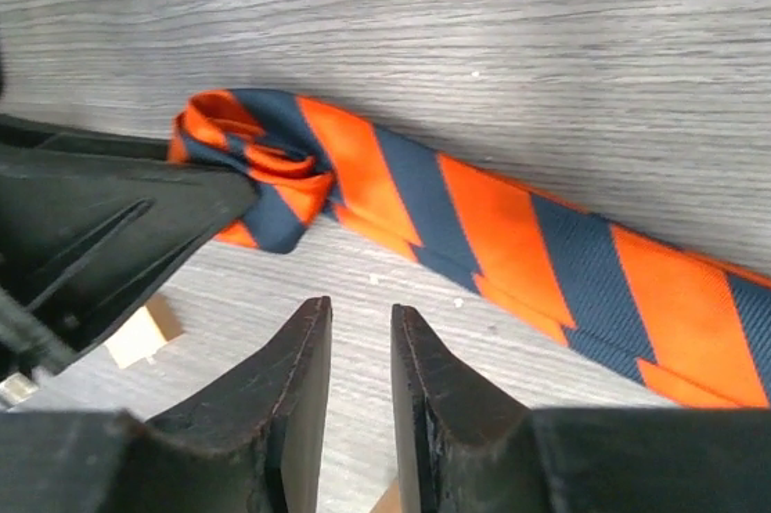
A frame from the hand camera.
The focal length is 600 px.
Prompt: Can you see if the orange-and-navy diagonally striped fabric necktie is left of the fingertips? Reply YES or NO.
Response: NO

